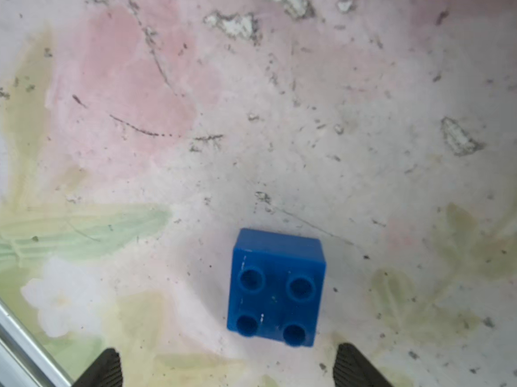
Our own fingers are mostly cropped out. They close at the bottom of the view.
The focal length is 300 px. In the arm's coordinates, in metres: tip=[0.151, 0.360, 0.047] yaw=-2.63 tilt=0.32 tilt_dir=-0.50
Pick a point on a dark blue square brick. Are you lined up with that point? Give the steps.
Dark blue square brick: pixel (276, 288)
Spot straight below the gripper: (232, 339)
Offset right in the image ≈ 0.015 m
Offset up in the image ≈ 0.018 m
Image right, in the arm's axes = (cos(yaw), sin(yaw)) = (cos(-2.63), sin(-2.63)) = (-0.872, -0.490)
Image up, in the arm's axes = (-sin(yaw), cos(yaw)) = (0.490, -0.872)
Move = offset right × image right + offset up × image up = 0.015 × (-0.872, -0.490) + 0.018 × (0.490, -0.872) = (-0.004, -0.023) m
Target = tip + move = (0.151, 0.360) + (-0.004, -0.023) = (0.147, 0.337) m
Distance to move = √((-0.004)² + (-0.023)²) = 0.023 m
Lined up (within 0.02 m)? 0.023 ≥ 0.02, so no
